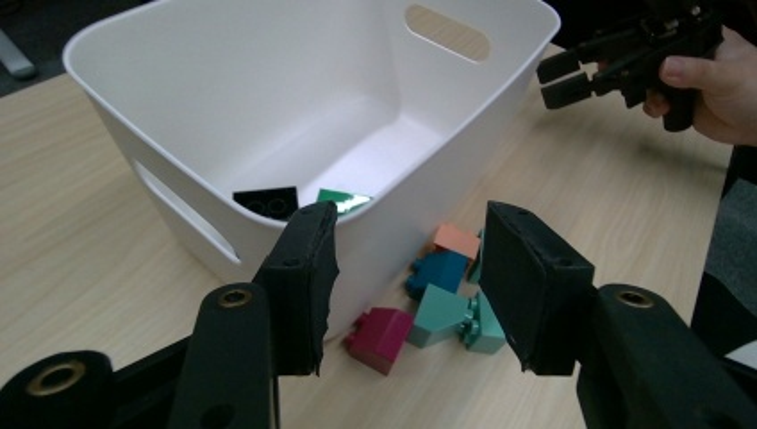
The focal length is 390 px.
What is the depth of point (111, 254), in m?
0.282
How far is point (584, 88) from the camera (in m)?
0.344
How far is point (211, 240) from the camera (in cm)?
19.8
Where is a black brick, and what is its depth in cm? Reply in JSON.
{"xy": [266, 202], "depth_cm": 29.0}
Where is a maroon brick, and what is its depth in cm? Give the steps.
Position in the image: (379, 336)
Endpoints: (362, 364), (390, 308)
Span in pixels = sqrt((390 - 362)^2 + (364 - 308)^2) = 63 px
Physical span: about 4.1 cm
Distance from the camera = focal length * physical span / span in pixels = 390 * 4.1 / 63 = 25.4 cm
